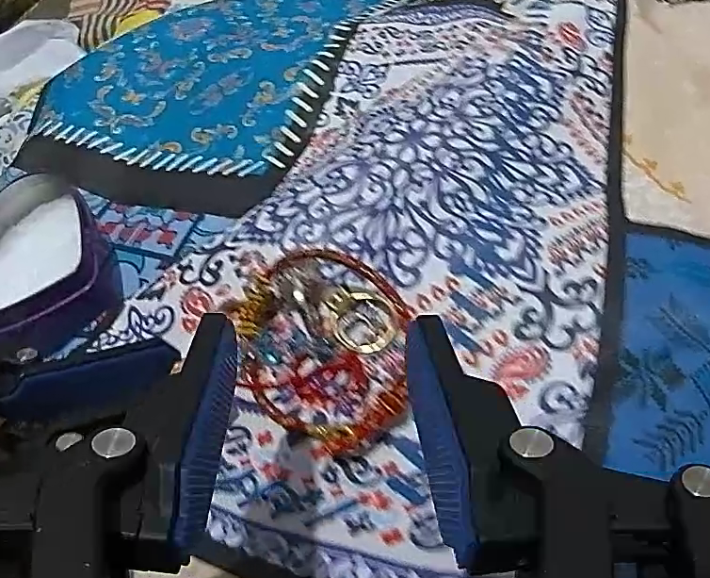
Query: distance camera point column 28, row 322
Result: about 22.6 cm
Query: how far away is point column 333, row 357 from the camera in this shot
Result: about 17.3 cm
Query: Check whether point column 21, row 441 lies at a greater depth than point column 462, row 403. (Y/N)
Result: Y
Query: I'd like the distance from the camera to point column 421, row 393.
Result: about 11.2 cm
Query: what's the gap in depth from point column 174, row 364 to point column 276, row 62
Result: about 15.4 cm
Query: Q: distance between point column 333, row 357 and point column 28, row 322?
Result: about 14.5 cm
